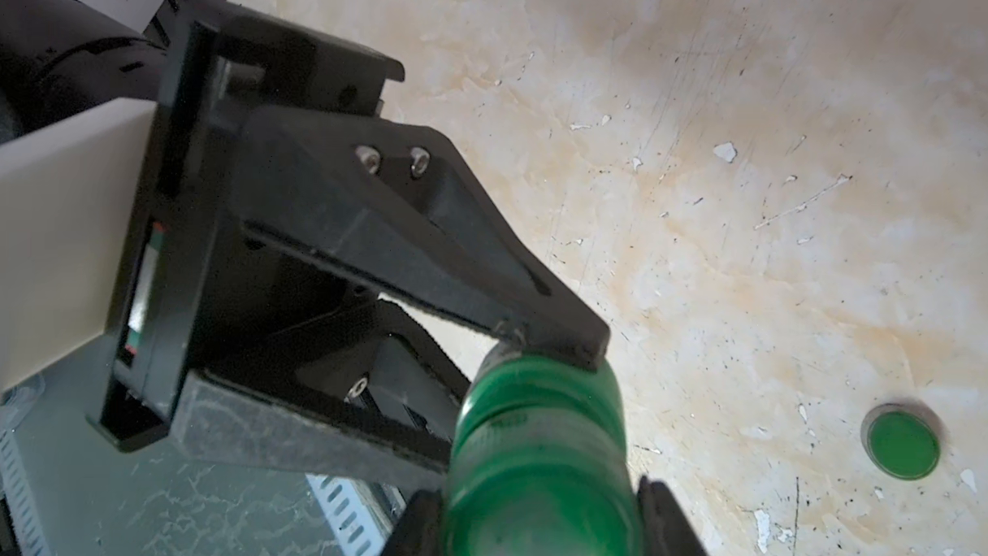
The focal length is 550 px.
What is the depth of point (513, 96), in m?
0.403
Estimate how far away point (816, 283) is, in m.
0.312
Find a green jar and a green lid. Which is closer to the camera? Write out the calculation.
Green jar: pixel (543, 537), depth ≈ 8.5 cm
Green lid: pixel (901, 439), depth ≈ 28.0 cm
Depths: 8.5 < 28.0
Closer: green jar
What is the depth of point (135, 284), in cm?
11.8
